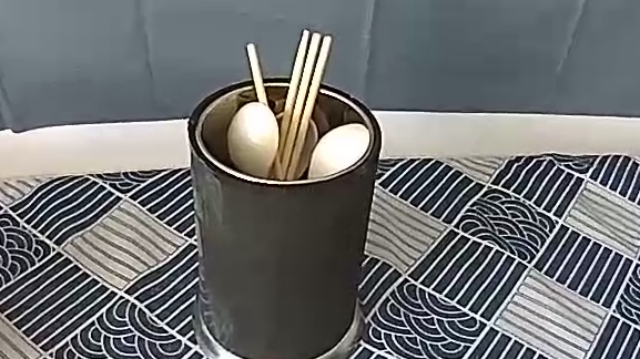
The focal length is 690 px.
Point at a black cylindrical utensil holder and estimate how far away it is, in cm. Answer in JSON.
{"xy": [278, 311], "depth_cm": 40.3}
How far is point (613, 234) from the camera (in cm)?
55.6
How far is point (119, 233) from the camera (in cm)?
53.3
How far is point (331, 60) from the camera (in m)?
0.597
